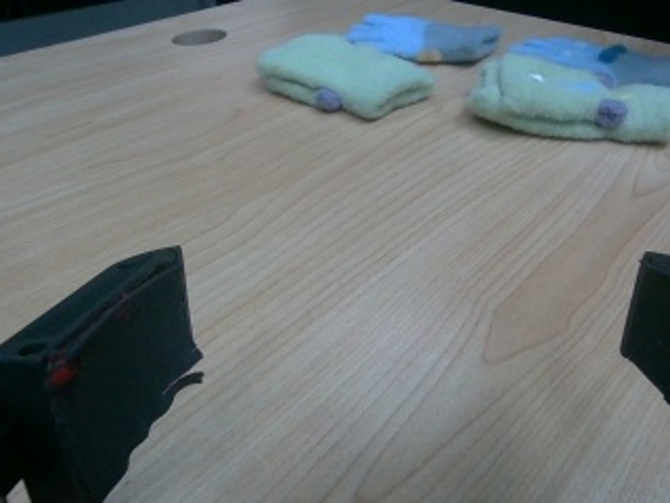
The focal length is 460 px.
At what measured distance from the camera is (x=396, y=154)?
0.25m

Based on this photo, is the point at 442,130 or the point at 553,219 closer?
the point at 553,219

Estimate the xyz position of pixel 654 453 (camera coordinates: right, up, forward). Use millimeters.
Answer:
(88, -56, 119)

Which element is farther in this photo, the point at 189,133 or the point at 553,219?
the point at 189,133

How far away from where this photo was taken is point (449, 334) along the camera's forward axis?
0.15 meters

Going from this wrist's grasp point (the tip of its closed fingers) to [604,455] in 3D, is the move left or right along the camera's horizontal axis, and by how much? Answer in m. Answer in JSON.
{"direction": "right", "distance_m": 0.057}

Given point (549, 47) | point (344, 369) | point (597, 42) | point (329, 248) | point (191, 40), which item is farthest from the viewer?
point (191, 40)

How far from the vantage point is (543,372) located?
14.1cm

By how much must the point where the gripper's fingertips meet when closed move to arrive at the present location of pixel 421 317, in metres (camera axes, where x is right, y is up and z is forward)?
(0.014, -0.016, 0.048)

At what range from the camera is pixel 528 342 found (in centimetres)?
15.0

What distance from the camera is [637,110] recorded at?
9.37 inches

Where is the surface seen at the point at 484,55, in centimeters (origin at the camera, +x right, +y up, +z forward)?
(11.7, 15.3, 34.6)

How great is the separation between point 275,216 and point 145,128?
0.13m

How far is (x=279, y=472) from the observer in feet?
0.41

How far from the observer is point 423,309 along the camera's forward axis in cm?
16.4

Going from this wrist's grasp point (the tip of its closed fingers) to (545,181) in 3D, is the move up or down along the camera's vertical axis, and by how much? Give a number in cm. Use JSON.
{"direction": "up", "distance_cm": 4.3}

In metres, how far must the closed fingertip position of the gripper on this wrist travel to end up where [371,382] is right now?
0.05

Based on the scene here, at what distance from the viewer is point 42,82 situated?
0.36 meters

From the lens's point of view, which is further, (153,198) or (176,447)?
(153,198)

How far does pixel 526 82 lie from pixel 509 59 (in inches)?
1.23

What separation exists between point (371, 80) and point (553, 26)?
0.24 metres

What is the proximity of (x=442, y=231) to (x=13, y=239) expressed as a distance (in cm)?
19.0

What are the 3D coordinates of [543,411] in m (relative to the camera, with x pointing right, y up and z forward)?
(0.062, -0.048, 0.131)

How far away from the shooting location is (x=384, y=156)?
9.77 inches

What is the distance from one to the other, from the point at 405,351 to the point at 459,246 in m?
0.06

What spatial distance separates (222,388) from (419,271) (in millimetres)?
84

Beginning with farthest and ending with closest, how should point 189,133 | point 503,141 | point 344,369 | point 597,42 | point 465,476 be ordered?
point 597,42, point 189,133, point 503,141, point 344,369, point 465,476
